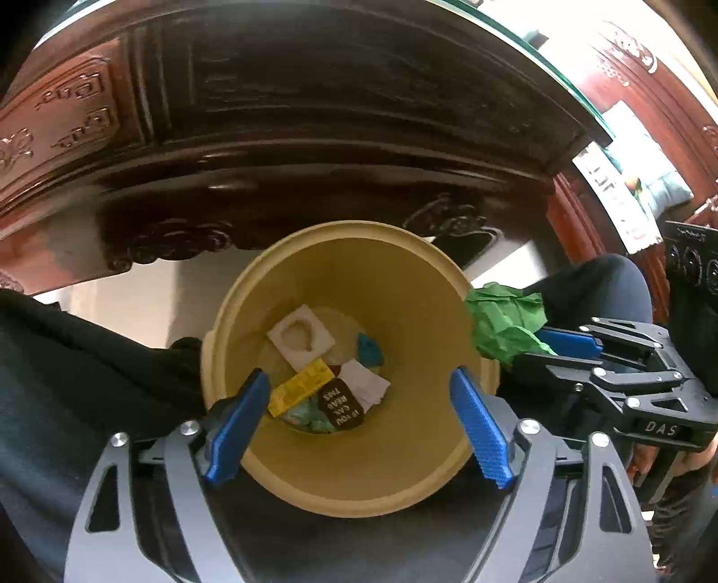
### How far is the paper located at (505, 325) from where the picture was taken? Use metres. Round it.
~0.14 m

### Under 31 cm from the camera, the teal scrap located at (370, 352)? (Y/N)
N

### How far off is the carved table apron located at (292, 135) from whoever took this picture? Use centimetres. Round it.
~18 cm

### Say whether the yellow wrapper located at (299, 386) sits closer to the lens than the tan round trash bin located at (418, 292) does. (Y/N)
N

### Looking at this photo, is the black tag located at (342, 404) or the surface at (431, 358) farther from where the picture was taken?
The black tag located at (342, 404)

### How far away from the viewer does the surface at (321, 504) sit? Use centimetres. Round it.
~18 cm

